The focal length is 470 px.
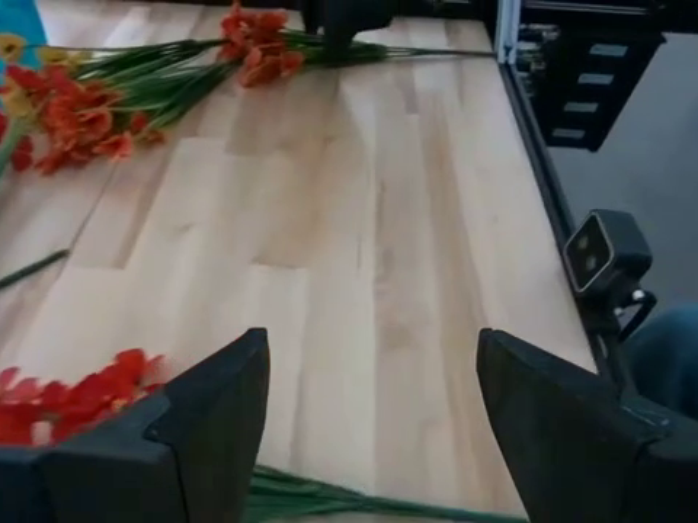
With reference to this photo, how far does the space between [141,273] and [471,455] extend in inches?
9.63

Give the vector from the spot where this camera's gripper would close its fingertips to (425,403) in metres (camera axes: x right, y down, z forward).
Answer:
(0.039, 0.064, 0.169)

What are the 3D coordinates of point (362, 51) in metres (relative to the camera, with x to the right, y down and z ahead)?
(0.015, -0.233, 0.523)

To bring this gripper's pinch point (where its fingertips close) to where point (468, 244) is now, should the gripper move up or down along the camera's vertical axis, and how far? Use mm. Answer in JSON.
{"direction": "up", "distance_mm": 33}

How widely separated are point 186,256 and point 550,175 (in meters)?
0.314

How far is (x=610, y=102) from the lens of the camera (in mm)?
678

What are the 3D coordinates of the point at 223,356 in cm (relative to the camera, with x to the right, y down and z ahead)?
(-2.4, 1.8, 8.9)

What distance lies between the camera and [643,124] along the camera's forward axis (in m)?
2.067

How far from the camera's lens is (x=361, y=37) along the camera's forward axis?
1.847 ft

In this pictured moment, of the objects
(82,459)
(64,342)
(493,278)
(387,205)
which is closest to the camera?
(82,459)

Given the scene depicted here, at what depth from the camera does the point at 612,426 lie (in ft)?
0.209

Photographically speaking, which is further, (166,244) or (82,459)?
(166,244)

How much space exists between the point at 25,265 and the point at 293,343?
0.663ft

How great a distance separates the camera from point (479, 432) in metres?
0.270

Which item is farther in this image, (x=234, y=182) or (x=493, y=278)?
(x=234, y=182)

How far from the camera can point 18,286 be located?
312 mm

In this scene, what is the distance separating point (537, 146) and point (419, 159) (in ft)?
0.383

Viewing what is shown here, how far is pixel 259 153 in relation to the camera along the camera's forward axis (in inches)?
16.40

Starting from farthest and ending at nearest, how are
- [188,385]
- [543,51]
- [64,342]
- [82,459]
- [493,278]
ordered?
1. [543,51]
2. [493,278]
3. [64,342]
4. [188,385]
5. [82,459]

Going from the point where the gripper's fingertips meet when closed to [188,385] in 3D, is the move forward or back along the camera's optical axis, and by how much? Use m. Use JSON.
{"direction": "back", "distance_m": 0.036}

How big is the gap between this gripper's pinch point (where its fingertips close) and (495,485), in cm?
18.8

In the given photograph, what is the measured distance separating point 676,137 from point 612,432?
243.6cm

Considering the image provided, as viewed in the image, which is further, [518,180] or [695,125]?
[695,125]

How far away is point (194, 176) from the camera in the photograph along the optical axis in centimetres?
39.2

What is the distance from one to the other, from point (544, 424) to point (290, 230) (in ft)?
0.971

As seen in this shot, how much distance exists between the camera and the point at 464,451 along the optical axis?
0.262 meters

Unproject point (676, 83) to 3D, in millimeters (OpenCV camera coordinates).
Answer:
(1579, -859, 2309)
